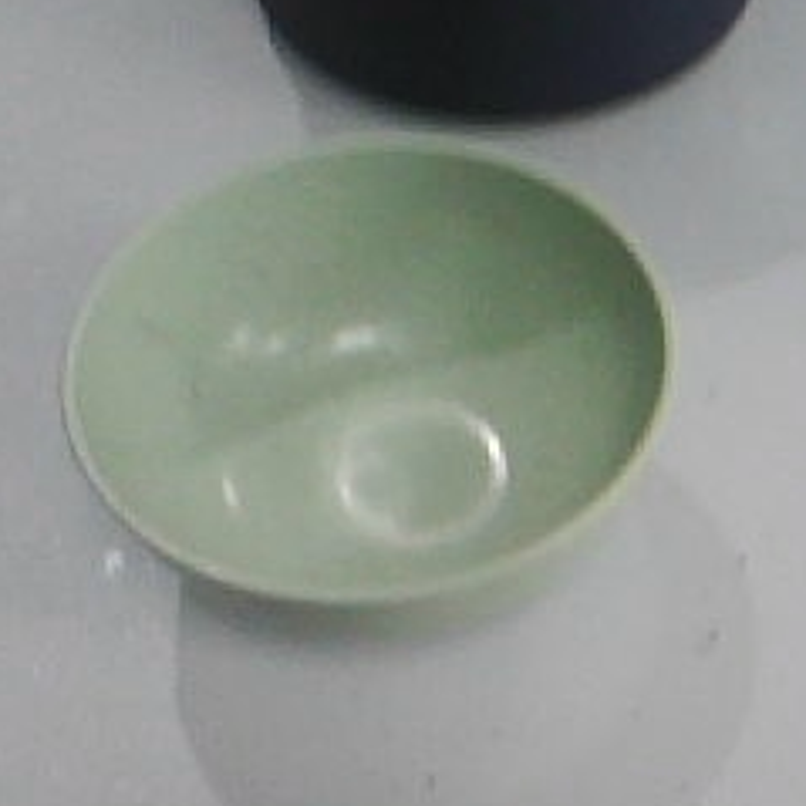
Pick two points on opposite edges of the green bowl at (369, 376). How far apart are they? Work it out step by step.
Real size ~ 13.5 cm
Edges: (65, 374), (666, 374)
Size in pixels = 666 - 65 = 601 px
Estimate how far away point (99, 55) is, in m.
0.50
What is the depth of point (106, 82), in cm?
49.7
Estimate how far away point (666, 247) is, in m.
0.47
